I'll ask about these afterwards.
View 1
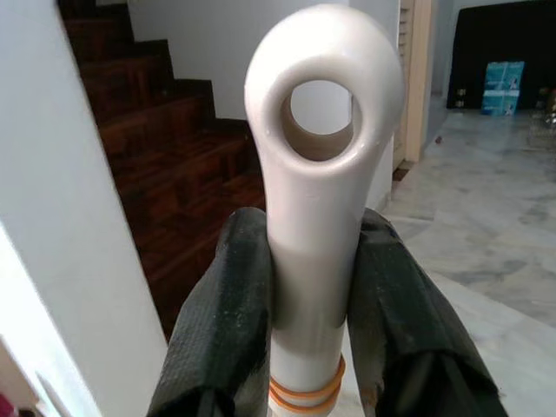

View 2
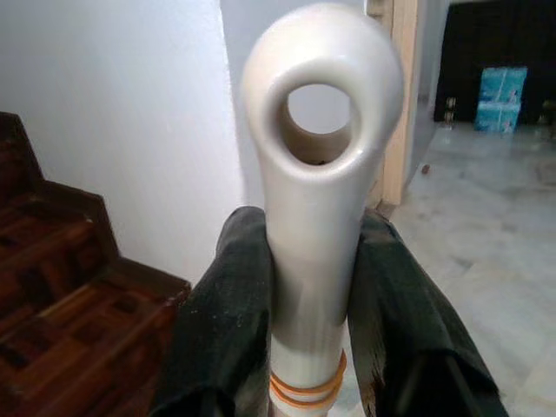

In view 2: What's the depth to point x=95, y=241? 84.9 cm
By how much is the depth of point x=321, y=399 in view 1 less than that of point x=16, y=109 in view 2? 71.0 cm
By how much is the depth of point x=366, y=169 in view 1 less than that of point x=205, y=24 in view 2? 38.9 cm
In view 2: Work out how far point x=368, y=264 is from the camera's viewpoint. 7.2 cm
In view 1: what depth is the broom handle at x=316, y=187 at 6.4 cm
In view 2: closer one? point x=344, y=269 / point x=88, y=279 Point x=344, y=269
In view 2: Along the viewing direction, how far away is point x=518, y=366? 94.3 cm
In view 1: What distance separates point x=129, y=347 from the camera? 53.0 cm
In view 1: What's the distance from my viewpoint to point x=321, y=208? 6.5 cm
